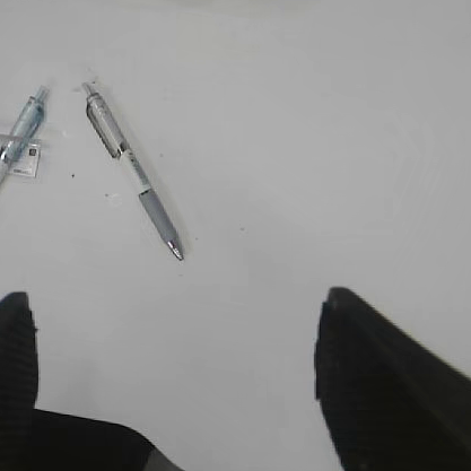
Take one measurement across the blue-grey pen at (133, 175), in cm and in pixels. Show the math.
Physical span ~ 15.1 cm
Edges: (82, 84), (180, 259)
Apparent span = sqrt((180 - 82)**2 + (259 - 84)**2) = 201 px
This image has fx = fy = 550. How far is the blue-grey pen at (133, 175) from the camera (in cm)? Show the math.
Depth = focal length * physical span / apparent span = 550 * 15.1 / 201 = 41.3 cm
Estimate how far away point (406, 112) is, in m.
0.39
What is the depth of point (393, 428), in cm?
8.4
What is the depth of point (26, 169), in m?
0.42
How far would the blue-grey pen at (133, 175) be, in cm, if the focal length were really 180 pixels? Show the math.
Depth = focal length * physical span / apparent span = 180 * 15.1 / 201 = 13.5 cm
